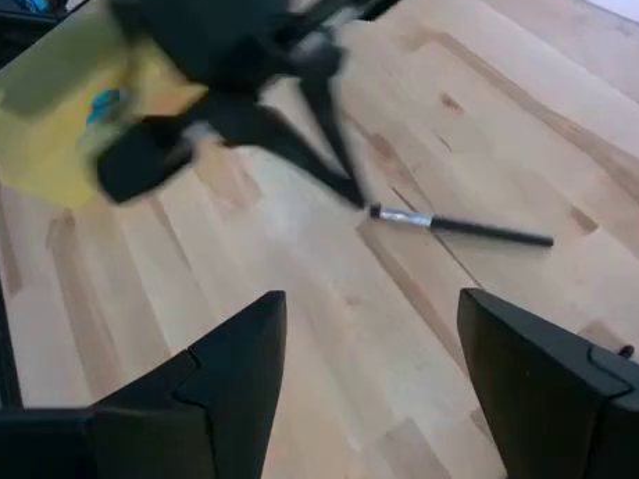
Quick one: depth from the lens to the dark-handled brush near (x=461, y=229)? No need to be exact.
It's 0.32 m away.
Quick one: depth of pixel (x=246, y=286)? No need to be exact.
It's 0.37 m away.
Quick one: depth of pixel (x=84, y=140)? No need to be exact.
It's 0.43 m away.
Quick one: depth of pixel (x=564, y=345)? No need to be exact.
It's 0.08 m away.
